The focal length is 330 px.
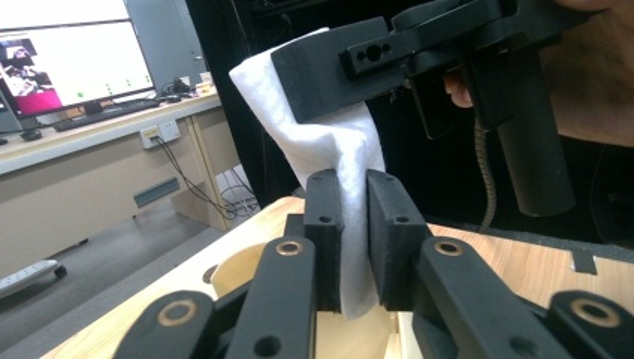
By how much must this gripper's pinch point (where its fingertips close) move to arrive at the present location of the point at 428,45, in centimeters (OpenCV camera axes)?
(3.2, -5.7, 0.7)

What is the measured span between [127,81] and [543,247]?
73.17 inches

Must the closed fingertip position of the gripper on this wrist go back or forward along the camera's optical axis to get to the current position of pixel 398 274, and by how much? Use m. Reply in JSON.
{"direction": "back", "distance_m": 0.037}

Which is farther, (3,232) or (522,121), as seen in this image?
(3,232)

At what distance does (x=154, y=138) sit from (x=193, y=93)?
401mm

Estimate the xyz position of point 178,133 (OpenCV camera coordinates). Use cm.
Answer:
(-66.1, -21.9, 154.4)

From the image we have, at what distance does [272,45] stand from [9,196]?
1131 mm

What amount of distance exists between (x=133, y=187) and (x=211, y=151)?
1.362 ft

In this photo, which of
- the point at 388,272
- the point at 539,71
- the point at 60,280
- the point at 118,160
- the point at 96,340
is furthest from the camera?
the point at 60,280

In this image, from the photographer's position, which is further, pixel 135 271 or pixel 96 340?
pixel 135 271

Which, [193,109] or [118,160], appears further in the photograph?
[193,109]

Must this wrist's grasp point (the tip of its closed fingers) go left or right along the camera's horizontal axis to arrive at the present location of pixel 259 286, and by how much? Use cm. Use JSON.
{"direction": "left", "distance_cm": 2.0}

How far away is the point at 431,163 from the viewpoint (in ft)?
3.67

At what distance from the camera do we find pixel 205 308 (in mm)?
56

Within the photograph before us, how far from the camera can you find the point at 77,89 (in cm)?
150.4

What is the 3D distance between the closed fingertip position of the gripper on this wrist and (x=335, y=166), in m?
0.02

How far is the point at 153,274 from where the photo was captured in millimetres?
1524

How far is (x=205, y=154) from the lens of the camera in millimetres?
1665

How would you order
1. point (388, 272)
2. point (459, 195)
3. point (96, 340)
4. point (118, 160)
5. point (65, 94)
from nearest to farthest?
point (388, 272)
point (96, 340)
point (459, 195)
point (118, 160)
point (65, 94)

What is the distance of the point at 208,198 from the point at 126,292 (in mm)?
570

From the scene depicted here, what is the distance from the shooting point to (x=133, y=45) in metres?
1.64

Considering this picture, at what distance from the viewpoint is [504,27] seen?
11.7cm

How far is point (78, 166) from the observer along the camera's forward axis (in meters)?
1.27

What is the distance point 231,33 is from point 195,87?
570mm

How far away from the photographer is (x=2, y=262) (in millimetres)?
1143

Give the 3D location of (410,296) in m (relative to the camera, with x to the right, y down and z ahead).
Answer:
(0.022, 0.028, 0.077)

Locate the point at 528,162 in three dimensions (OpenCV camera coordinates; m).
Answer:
(0.116, -0.010, 0.177)
